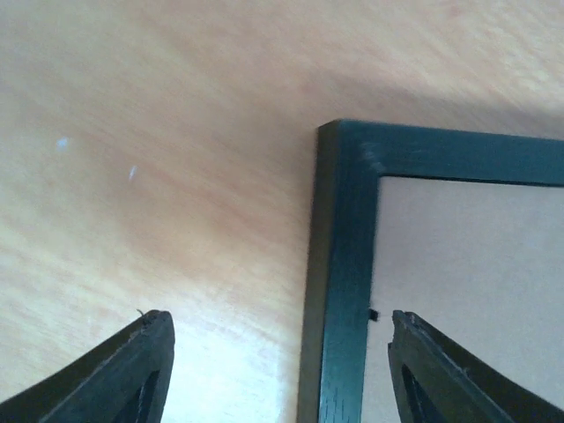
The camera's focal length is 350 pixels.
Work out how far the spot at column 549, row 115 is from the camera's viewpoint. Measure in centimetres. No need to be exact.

17 cm.

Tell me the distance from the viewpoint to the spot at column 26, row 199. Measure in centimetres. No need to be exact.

13 cm.

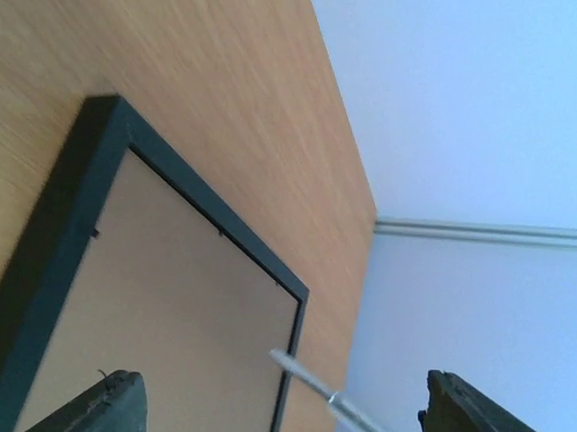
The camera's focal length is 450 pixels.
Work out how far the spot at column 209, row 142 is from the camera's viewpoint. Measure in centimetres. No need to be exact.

36 cm.

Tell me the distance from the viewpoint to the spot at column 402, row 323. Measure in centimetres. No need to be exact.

86 cm.

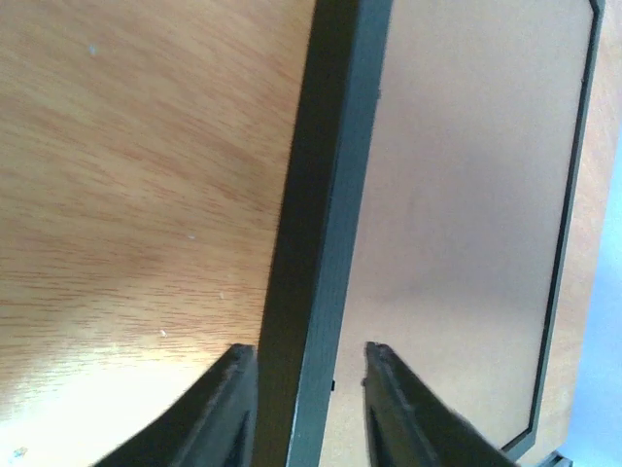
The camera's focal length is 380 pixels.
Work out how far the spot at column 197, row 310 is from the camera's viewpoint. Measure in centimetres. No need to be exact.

13 cm.

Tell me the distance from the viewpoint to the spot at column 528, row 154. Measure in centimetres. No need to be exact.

29 cm.

